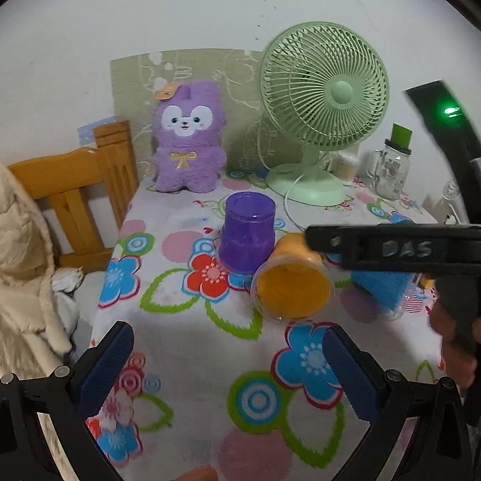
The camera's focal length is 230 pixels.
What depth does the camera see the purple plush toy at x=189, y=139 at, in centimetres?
35.2

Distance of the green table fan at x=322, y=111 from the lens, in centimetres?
24.6

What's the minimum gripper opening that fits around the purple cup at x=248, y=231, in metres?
0.058

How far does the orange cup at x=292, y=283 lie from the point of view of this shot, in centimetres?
21.5

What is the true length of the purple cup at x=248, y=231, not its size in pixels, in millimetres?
93

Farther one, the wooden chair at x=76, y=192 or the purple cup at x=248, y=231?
wooden chair

